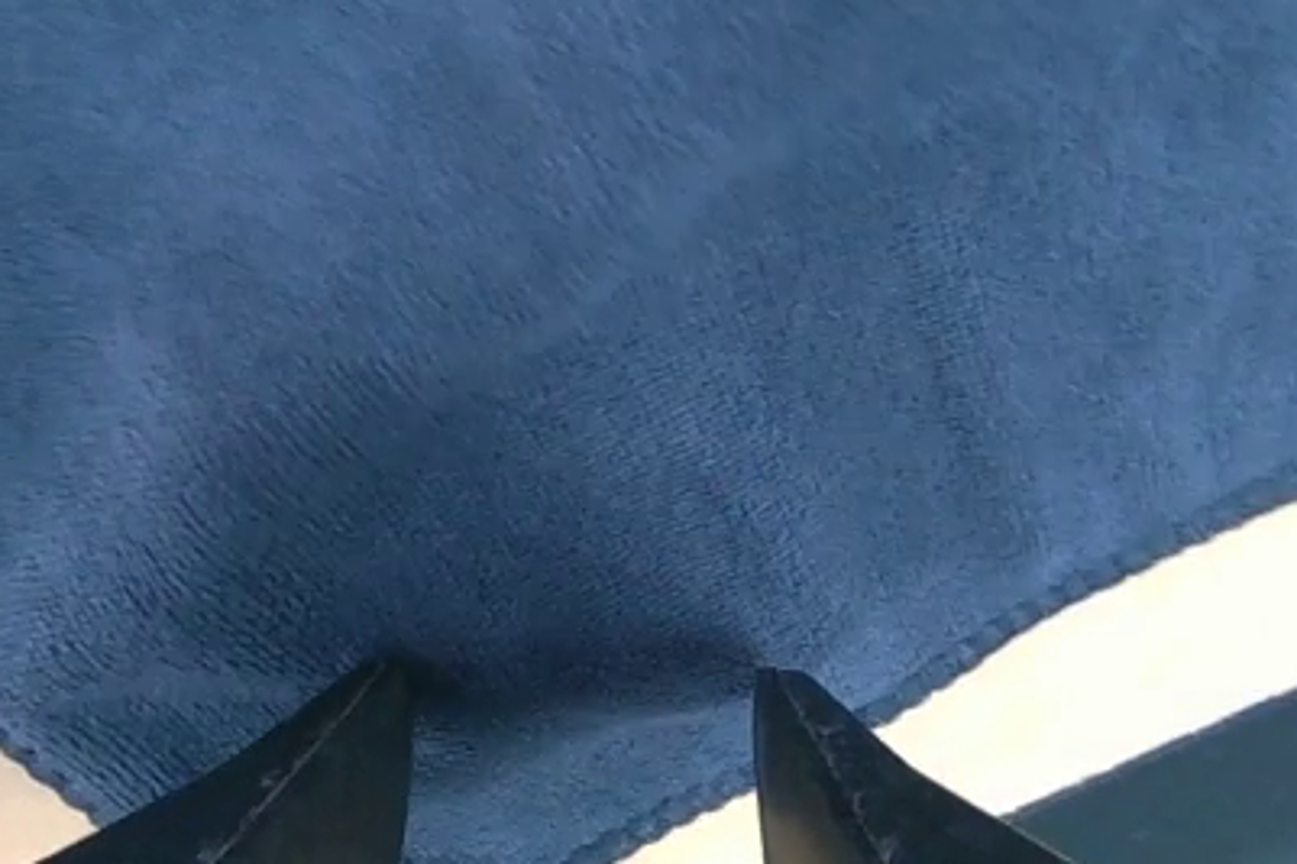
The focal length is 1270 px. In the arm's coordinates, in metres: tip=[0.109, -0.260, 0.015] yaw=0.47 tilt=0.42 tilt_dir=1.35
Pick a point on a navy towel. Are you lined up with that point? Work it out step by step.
Navy towel: at (596, 234)
Spot straight below the gripper: (580, 689)
Gap right in the picture ≈ 0.003 m
Gap up in the picture ≈ 0.055 m
Picture right, in the arm's axes = (cos(yaw), sin(yaw)) = (cos(0.47), sin(0.47)) = (0.892, 0.453)
Picture up, in the arm's axes = (-sin(yaw), cos(yaw)) = (-0.453, 0.892)
Move = gap right * picture right + gap up * picture up = 0.003 * (0.892, 0.453) + 0.055 * (-0.453, 0.892) = (-0.022, 0.050) m
Target = tip + move = (0.109, -0.260) + (-0.022, 0.050) = (0.087, -0.210) m
Distance to move = sqrt((-0.022)^2 + 0.050^2) = 0.055 m
Lined up (within 0.02 m)? 0.055 >= 0.02, so no
